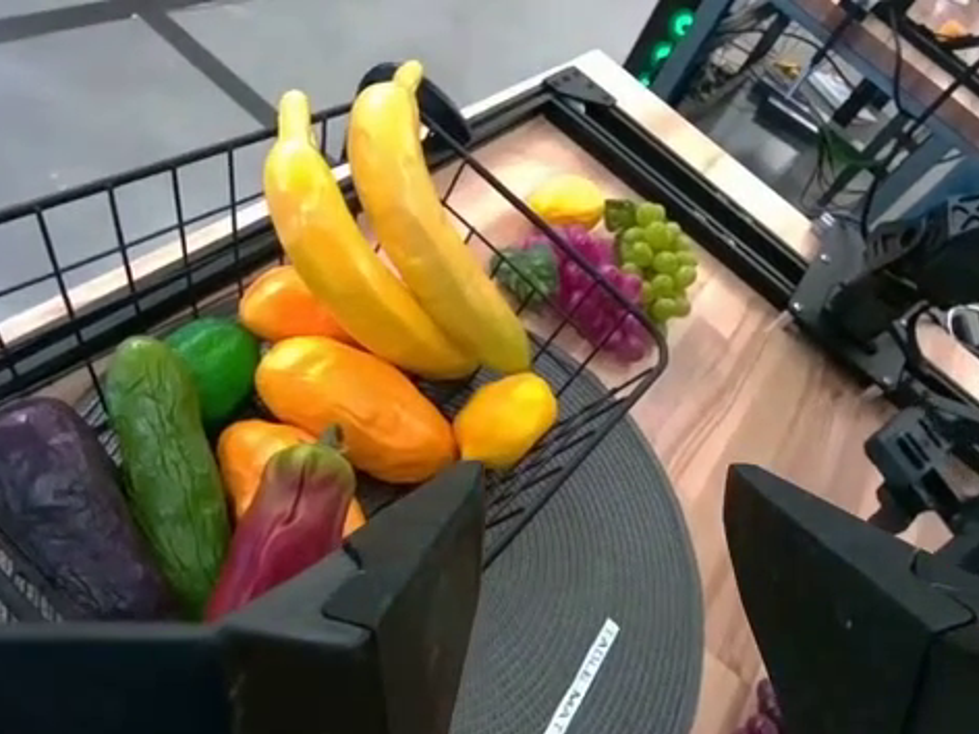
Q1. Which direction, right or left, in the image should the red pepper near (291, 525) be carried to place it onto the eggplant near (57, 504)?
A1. left

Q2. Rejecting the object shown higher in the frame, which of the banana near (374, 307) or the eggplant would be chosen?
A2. the eggplant

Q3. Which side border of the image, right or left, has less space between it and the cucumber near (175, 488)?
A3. left

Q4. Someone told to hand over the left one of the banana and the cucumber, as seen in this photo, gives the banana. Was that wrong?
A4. yes

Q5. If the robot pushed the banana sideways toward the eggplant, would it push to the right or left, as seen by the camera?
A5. left

